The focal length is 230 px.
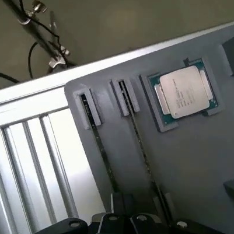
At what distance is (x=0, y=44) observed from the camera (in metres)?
1.060

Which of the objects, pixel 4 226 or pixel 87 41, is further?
pixel 87 41

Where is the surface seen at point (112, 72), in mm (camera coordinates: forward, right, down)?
(222, -4, -43)

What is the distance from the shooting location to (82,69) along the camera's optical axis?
0.737ft

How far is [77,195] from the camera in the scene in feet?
0.737

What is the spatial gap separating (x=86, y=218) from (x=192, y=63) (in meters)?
0.181

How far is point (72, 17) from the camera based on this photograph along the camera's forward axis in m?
1.091

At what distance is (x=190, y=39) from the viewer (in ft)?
0.750

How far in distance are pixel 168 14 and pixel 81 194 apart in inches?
43.51

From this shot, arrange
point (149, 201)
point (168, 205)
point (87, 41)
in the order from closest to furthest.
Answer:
1. point (168, 205)
2. point (149, 201)
3. point (87, 41)

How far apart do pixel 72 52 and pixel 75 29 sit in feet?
0.370

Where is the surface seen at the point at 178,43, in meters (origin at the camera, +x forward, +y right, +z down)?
(0.228, 0.061, -0.073)

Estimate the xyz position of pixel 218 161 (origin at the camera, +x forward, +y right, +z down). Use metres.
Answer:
(0.229, 0.099, 0.044)

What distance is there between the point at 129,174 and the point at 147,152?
27mm

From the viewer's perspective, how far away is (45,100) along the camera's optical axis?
0.739ft

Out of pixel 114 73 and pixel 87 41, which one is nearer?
pixel 114 73

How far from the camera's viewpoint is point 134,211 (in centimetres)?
12.3

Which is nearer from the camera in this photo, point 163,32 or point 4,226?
point 4,226

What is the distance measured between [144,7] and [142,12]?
0.026 meters

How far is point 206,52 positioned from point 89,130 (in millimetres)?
138

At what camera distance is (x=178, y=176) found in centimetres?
22.6

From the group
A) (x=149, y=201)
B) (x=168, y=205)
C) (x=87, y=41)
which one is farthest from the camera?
(x=87, y=41)

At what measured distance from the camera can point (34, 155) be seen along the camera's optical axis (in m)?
0.224
